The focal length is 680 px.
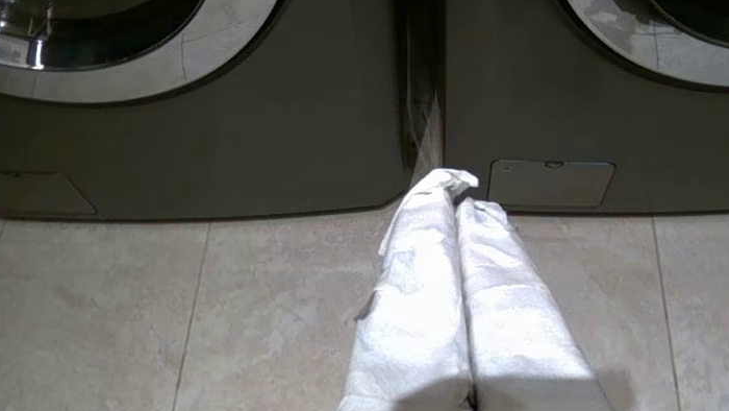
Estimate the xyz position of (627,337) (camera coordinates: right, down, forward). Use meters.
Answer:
(0.366, 0.184, 0.925)

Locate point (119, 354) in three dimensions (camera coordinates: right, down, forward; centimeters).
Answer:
(-35.7, 21.7, 99.0)

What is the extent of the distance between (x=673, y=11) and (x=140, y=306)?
809 mm

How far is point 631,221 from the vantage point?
3.329ft

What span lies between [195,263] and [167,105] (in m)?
0.301

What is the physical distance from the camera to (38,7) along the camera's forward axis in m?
0.728

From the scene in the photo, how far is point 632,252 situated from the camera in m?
0.990

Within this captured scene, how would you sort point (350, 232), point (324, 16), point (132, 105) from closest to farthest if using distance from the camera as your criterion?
point (324, 16) → point (132, 105) → point (350, 232)

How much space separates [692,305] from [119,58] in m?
0.808

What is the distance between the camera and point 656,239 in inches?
39.23

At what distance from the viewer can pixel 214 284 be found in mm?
1033

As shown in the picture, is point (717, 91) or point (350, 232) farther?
point (350, 232)

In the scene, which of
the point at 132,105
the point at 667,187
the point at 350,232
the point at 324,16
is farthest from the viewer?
the point at 350,232

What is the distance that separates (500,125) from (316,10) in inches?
10.83

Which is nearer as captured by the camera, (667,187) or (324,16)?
(324,16)

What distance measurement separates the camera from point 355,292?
997 millimetres

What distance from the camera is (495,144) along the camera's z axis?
88.6 cm

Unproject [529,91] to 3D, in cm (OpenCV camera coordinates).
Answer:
(19.1, -13.1, 79.2)

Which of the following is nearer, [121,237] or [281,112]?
[281,112]

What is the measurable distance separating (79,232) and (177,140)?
0.322 metres

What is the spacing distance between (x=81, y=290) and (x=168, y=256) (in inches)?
5.46

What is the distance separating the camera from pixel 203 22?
711 mm

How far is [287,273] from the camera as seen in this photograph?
102.9 centimetres
